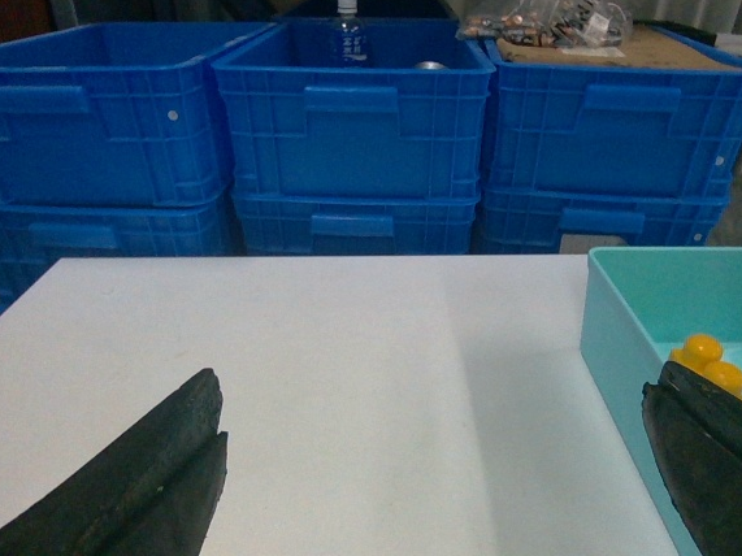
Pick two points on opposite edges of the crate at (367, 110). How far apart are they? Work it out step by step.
True size ≈ 28.7 cm
Endpoints: (228, 110), (482, 110)
Size in the image = 482 − 228 = 254 px
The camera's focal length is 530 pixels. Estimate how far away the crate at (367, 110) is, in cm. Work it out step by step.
Distance from the camera = focal length × true size / size in the image = 530 × 28.7 / 254 = 59.9 cm
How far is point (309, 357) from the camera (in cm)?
47.3
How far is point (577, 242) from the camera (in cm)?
70.0
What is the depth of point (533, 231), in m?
0.699
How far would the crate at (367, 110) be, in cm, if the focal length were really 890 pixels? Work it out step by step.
Distance from the camera = focal length × true size / size in the image = 890 × 28.7 / 254 = 100.6 cm
